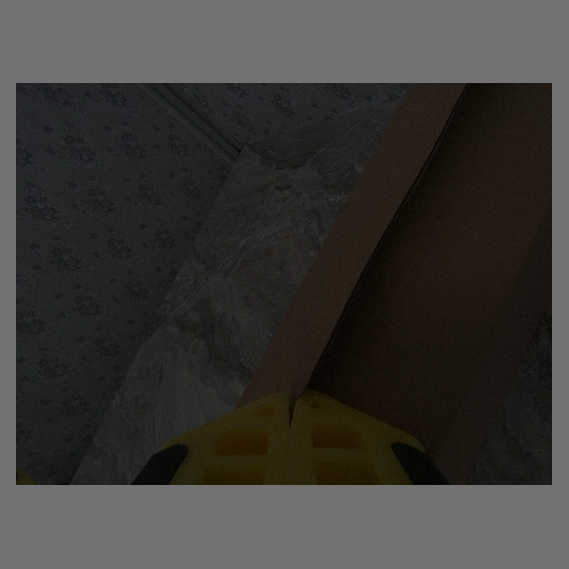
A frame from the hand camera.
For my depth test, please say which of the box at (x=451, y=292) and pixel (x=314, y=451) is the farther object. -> box at (x=451, y=292)
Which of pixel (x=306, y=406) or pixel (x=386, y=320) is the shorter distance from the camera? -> pixel (x=306, y=406)
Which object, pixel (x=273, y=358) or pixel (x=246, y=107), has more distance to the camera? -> pixel (x=246, y=107)
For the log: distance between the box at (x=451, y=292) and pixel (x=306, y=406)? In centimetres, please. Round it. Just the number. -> 5
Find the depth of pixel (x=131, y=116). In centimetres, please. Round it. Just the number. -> 58
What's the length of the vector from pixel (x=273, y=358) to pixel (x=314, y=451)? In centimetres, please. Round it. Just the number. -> 5
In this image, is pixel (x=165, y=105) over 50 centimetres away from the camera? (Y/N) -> Y
